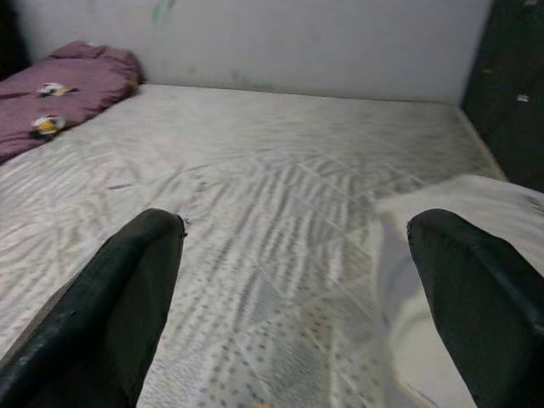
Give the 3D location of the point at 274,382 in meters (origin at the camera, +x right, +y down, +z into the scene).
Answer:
(0.004, 0.226, 0.430)

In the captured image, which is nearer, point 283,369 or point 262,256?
point 283,369

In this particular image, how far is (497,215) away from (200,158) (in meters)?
0.674

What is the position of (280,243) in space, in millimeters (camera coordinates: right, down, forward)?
(16, 78, 637)

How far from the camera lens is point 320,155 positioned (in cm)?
90.7

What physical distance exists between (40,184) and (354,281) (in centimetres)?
74.0

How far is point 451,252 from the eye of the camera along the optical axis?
0.081 meters

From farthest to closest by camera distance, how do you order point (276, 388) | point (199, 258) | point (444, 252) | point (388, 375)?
point (199, 258)
point (276, 388)
point (388, 375)
point (444, 252)

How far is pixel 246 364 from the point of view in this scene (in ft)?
1.472

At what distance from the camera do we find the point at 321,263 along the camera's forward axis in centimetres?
59.7

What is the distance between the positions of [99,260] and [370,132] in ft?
3.368

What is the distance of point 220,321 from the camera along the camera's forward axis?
500mm

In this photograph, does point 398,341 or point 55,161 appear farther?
point 55,161

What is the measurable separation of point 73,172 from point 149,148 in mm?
196

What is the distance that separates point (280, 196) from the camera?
75.8 cm

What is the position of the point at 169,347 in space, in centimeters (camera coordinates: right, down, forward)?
(-13.8, 19.8, 46.8)

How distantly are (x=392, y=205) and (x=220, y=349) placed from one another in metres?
0.342

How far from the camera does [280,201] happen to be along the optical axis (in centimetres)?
74.4

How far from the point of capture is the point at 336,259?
1.989 feet

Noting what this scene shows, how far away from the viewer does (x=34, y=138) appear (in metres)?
0.992

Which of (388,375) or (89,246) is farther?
(89,246)

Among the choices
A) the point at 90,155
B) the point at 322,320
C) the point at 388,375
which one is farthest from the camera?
the point at 90,155

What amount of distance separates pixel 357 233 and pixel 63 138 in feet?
2.915
